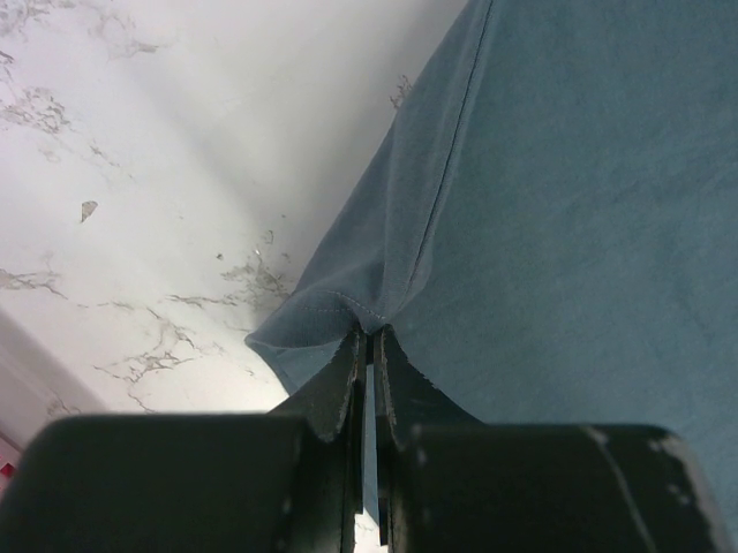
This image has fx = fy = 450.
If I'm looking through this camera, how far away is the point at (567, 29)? 7.1 in
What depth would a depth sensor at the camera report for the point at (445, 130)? 7.0 in
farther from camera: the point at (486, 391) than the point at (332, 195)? yes
